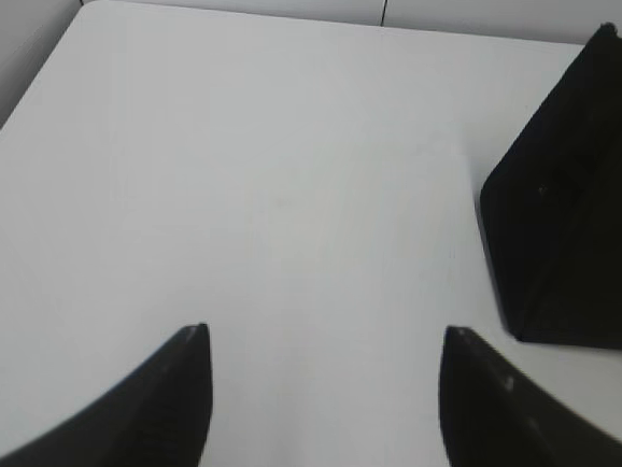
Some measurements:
> How far away does the spot at 119,400 sit from the point where this was shot? Answer in millimeters. Use a full sentence.
The depth at the spot at 119,400 is 86 mm.
> How far away does the bag at 580,197 sit from the point where this was shot? Answer in millimeters. Use a full sentence.
The depth at the bag at 580,197 is 327 mm.
> How far away does the spot at 474,210 sit from the point where this was shot? Answer in millimeters. Use a full sentence.
The depth at the spot at 474,210 is 473 mm.
